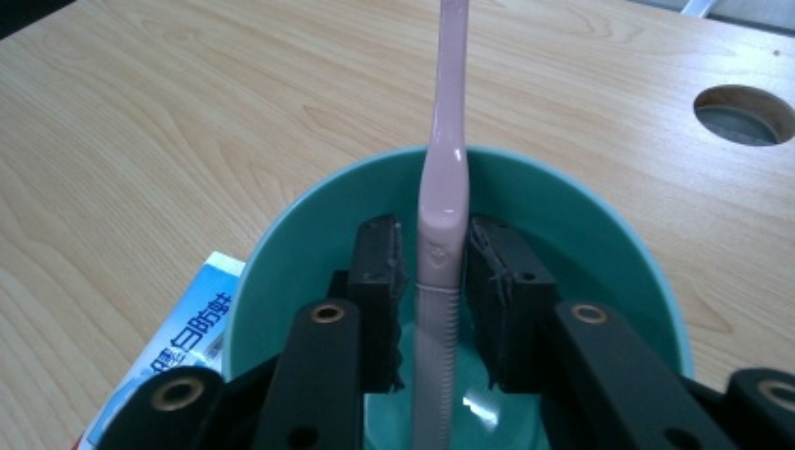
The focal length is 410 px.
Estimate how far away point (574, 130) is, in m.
0.232
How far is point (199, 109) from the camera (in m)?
0.283
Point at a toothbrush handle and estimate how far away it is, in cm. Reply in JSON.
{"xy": [441, 246], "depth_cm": 8.7}
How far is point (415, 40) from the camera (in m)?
0.299
